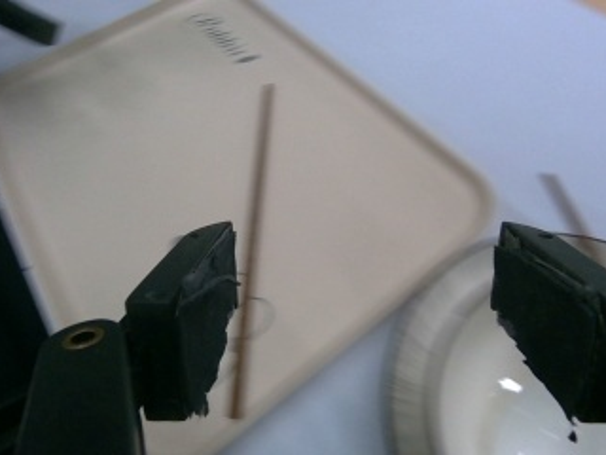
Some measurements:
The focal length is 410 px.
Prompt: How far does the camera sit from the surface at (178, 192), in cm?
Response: 30.9 cm

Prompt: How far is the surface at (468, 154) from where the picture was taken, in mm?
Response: 296 mm

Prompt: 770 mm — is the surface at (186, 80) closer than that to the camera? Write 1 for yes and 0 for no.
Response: 1

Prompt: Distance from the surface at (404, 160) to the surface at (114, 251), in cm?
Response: 21.1 cm

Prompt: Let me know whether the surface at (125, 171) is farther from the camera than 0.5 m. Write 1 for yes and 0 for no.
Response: 0

